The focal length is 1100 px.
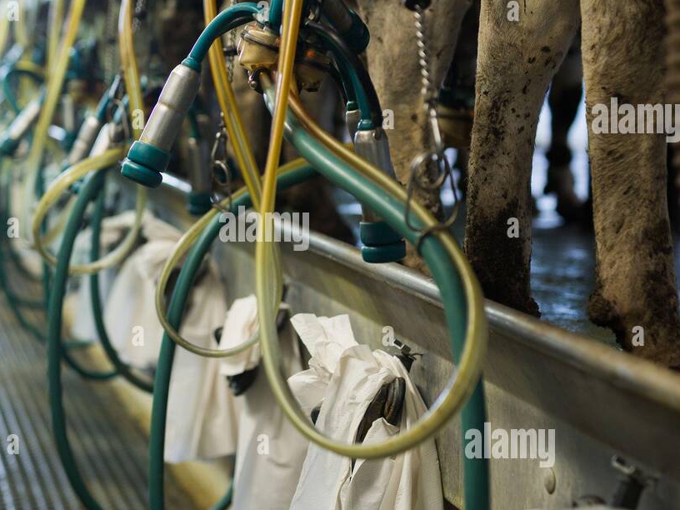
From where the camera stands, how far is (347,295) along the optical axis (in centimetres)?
234

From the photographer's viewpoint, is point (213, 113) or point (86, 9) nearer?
point (213, 113)

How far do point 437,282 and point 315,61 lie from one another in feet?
1.86

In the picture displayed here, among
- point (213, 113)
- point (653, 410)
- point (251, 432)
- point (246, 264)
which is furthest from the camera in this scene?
point (213, 113)

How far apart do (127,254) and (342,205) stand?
1.67 meters

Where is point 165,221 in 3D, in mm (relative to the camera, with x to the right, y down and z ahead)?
(-633, -123, 3942)

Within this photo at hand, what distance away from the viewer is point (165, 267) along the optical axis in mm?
2081

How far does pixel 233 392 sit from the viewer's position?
8.12ft

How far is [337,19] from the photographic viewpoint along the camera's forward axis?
6.04 ft

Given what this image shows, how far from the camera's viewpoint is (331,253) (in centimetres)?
226

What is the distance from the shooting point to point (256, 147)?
3.47 m

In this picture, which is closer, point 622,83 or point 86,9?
point 622,83

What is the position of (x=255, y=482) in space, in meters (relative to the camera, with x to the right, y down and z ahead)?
(-0.19, 0.50, 2.39)

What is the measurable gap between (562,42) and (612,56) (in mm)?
205

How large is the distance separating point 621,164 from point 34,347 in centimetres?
375

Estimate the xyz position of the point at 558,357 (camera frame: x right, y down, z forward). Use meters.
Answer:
(0.29, 0.14, 1.49)

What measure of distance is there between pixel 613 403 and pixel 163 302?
3.13 feet

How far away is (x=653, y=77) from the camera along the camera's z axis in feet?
5.93

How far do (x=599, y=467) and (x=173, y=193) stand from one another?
2.53 metres

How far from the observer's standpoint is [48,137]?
3976mm

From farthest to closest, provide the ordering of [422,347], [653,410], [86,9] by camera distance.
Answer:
[86,9]
[422,347]
[653,410]

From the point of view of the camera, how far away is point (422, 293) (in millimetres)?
1845

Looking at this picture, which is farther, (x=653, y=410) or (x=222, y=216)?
(x=222, y=216)
